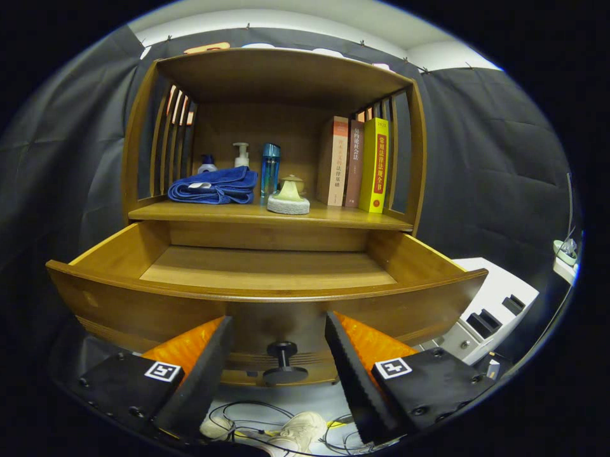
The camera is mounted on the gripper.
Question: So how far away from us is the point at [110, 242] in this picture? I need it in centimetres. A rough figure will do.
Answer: ~20 centimetres

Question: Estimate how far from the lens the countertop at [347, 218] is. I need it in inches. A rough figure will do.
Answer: ~15 inches

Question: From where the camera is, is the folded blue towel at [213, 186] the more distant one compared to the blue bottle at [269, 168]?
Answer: no

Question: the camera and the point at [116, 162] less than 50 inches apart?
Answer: yes

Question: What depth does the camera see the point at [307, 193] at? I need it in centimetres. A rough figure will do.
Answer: ~69 centimetres

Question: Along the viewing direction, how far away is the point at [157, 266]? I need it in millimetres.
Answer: ~329 millimetres

